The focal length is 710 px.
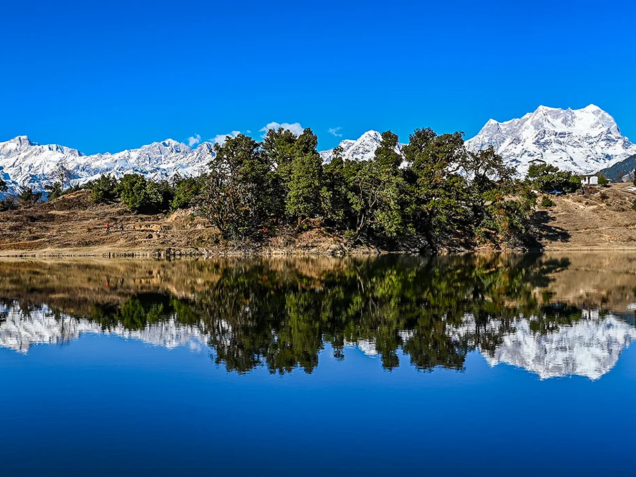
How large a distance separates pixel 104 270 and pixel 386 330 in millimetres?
38313

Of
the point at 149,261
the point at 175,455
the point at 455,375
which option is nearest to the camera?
the point at 175,455

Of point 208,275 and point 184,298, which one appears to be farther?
point 208,275

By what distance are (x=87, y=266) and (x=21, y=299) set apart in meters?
29.2

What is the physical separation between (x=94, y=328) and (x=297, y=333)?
881cm

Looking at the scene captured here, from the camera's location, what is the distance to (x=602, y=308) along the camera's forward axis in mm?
36414

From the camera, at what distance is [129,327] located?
28.7 metres

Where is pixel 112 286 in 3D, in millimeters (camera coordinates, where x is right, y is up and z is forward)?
(-13532, -3209, 45439)

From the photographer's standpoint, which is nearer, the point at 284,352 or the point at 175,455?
the point at 175,455

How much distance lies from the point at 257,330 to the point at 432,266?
4175 cm

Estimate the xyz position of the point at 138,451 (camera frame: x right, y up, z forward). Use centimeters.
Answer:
(-348, -416, 1342)

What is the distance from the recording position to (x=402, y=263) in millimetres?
71161

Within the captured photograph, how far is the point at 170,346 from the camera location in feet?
81.0

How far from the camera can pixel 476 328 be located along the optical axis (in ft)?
94.1

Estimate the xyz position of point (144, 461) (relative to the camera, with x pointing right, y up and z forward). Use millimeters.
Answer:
(-3235, -4181, 12919)

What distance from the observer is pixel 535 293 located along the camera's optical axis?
42809 mm

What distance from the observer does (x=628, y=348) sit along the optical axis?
84.4ft

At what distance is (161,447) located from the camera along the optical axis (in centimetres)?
1370

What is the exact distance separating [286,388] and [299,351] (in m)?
4.79

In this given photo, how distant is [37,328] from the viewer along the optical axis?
91.7 ft

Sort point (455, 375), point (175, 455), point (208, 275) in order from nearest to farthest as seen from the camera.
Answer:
point (175, 455) < point (455, 375) < point (208, 275)

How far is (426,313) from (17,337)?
17.5 metres

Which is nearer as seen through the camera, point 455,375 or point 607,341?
point 455,375
